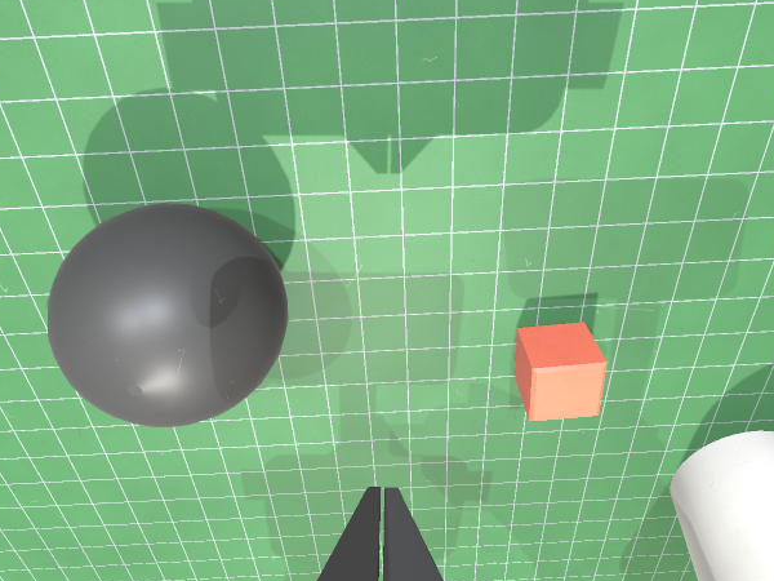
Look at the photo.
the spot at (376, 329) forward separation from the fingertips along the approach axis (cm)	9
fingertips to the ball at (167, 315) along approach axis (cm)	3
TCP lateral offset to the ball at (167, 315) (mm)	left 53
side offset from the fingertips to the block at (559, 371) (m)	right 0.06
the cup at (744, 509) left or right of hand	right
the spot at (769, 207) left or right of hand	right
